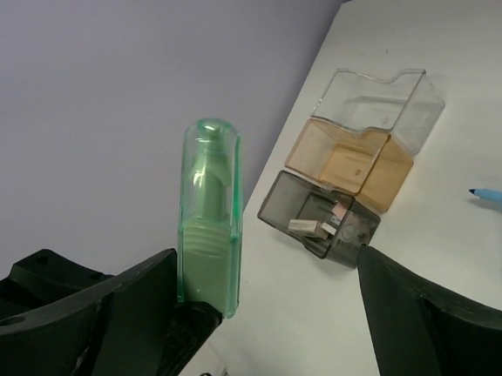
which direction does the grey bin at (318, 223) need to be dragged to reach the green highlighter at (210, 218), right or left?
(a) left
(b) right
(a) left
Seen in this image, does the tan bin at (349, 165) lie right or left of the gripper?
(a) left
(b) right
(b) right
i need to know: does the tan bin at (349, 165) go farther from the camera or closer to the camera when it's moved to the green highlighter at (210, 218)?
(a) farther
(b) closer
(b) closer
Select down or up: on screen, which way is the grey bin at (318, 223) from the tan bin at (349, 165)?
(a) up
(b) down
(b) down
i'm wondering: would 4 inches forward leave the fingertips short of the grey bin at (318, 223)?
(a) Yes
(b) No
(a) Yes
